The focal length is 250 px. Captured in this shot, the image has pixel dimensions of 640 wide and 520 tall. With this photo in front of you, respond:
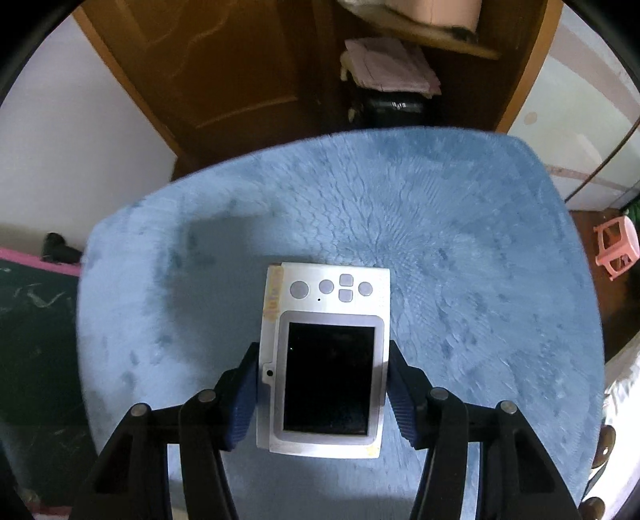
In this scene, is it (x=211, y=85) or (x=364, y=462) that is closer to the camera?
(x=364, y=462)

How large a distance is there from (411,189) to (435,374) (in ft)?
0.52

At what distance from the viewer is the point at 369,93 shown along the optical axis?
1.948 feet

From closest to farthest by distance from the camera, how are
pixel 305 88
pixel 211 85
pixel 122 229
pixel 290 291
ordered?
pixel 290 291 < pixel 122 229 < pixel 211 85 < pixel 305 88

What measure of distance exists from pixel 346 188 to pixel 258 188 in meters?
0.08

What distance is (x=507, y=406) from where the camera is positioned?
2.39 inches

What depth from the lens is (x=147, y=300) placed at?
0.669 feet

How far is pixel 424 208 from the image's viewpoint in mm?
198

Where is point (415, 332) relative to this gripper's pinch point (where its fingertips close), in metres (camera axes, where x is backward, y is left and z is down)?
(-0.045, -0.067, 0.002)

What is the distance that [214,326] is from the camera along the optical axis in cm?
19.1

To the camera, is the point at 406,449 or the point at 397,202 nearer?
the point at 406,449

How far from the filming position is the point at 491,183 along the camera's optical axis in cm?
19.9

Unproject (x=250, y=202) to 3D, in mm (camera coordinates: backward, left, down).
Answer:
(-217, 69, -75)

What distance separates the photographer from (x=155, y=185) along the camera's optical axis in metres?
0.89

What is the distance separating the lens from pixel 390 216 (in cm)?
19.9

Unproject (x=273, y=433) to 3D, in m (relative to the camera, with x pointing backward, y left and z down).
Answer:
(-0.091, 0.022, 0.066)

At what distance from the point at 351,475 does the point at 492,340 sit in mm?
157

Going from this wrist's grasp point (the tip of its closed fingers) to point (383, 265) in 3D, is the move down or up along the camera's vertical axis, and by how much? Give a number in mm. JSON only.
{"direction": "up", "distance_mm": 49}

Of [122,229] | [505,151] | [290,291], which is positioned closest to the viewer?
[290,291]

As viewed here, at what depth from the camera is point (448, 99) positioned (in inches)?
21.36

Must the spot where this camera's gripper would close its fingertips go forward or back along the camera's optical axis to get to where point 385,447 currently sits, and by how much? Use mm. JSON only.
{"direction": "forward", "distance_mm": 25}

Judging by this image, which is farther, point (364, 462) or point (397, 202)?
point (397, 202)

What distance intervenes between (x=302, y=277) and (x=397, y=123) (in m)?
0.82

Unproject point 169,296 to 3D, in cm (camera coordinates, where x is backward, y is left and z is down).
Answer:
(-20.2, 14.8, 1.4)

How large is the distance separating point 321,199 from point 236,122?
1.13 m

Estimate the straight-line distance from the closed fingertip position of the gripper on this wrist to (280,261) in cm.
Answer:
9.5

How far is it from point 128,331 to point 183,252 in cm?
10.9
